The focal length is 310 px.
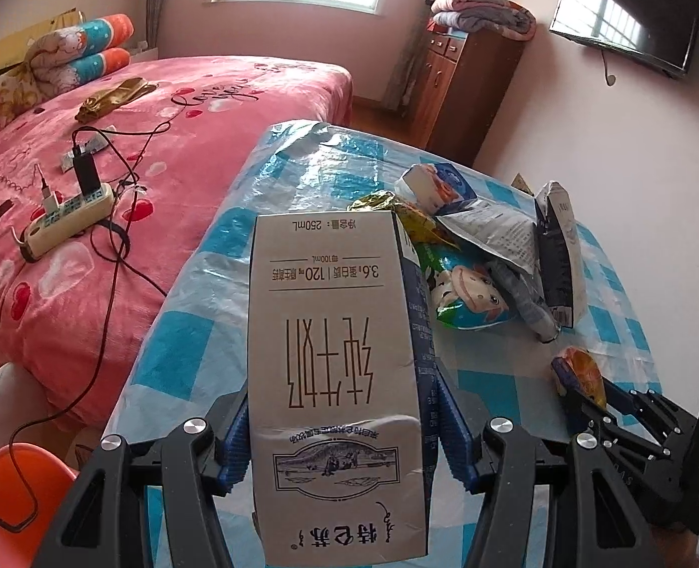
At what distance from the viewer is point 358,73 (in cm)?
213.7

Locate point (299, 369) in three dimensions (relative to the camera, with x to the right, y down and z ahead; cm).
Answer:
(-1.5, 2.6, 9.1)

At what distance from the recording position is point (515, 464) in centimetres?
5.7

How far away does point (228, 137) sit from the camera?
54.8 cm

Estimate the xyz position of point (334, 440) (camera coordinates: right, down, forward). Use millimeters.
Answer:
(-4, 46, 82)

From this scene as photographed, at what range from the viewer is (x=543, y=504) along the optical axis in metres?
0.146

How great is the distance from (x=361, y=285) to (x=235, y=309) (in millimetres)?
123

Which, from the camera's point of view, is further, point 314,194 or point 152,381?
point 314,194

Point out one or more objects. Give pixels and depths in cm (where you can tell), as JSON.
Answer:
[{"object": "pack", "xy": [581, 366], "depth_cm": 20.6}, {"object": "checked table", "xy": [178, 351], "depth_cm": 16.4}, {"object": "power strip", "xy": [68, 221]}, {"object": "orange stool", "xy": [23, 492]}, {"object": "wall-mounted TV", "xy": [629, 11]}, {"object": "grey milk carton", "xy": [333, 321], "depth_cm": 9.7}]

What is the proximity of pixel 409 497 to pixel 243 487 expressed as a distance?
0.099 metres

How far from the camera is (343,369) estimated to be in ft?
0.300

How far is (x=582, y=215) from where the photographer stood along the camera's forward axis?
0.753 m

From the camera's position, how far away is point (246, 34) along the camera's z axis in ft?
6.002

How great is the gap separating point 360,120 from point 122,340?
7.255 feet

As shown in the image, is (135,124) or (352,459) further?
(135,124)

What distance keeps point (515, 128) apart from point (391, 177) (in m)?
1.249

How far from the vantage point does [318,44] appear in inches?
76.65

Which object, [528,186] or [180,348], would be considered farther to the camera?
[528,186]
